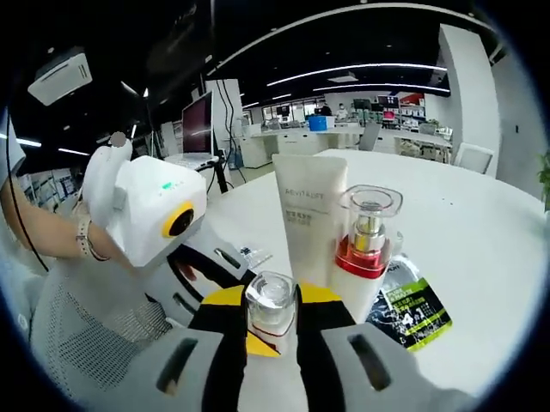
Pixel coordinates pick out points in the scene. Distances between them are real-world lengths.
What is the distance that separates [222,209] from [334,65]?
4924 millimetres

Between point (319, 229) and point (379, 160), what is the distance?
0.817 m

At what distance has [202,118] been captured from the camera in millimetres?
559

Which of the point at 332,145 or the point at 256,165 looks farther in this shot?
the point at 256,165

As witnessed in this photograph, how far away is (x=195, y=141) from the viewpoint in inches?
25.07

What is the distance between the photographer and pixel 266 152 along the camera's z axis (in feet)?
11.826

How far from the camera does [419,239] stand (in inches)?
10.17

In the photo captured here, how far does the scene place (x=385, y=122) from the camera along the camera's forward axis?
356.9cm

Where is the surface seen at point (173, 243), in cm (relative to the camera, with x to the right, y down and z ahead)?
(-7.2, 2.7, 11.5)

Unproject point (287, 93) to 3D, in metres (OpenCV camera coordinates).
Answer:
(0.454, -3.549, 4.895)

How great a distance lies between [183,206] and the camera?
0.093 m

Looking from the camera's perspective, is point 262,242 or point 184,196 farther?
point 262,242

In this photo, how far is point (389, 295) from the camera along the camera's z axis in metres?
0.181

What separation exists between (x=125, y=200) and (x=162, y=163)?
0.033 meters

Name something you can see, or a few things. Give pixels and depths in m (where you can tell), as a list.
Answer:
- Revitalift tube (309, 216): 0.130 m
- black-and-green printed sachet (411, 311): 0.147 m
- white table (464, 257)

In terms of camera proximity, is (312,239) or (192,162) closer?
(312,239)

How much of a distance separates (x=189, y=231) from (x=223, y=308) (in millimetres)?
78

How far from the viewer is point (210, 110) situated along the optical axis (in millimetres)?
508
